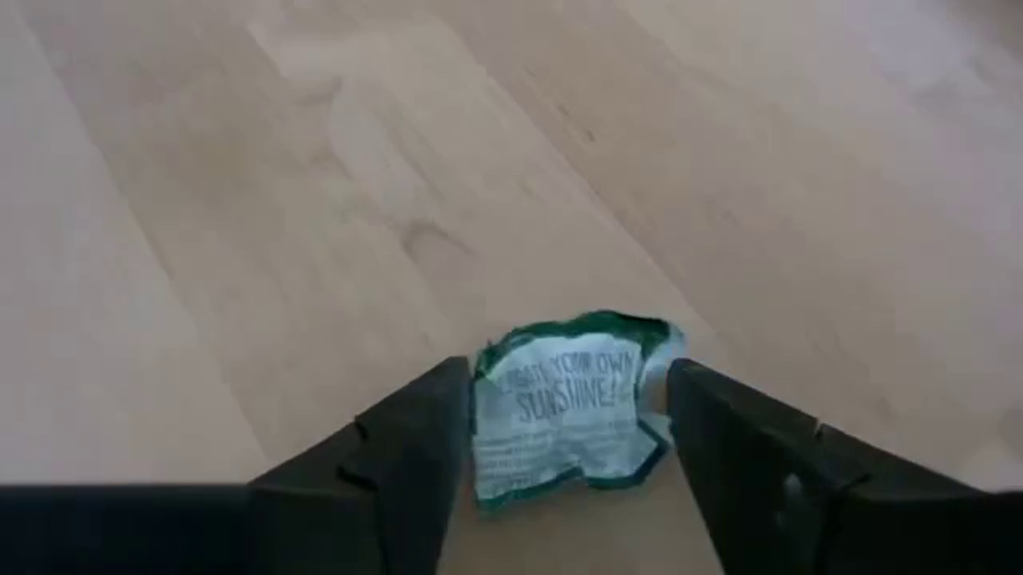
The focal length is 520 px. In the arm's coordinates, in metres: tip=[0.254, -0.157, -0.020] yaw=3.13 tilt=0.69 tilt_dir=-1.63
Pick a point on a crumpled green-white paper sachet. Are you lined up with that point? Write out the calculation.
Crumpled green-white paper sachet: pixel (569, 406)
Going straight down, the gripper lands at: (563, 378)
Offset right in the picture ≈ -0.001 m
Offset up in the picture ≈ -0.008 m
Picture right, in the arm's axes = (cos(yaw), sin(yaw)) = (cos(3.13), sin(3.13)) = (-1.000, 0.012)
Picture up, in the arm's axes = (-sin(yaw), cos(yaw)) = (-0.012, -1.000)
Move = offset right · picture right + offset up · picture up = -0.001 · (-1.000, 0.012) + (-0.008) · (-0.012, -1.000) = (0.001, 0.008) m
New position = tip + move = (0.254, -0.157) + (0.001, 0.008) = (0.255, -0.149) m
Distance to move = √(0.001² + 0.008²) = 0.008 m
Lined up (within 0.02 m)? 0.008 < 0.02, so yes
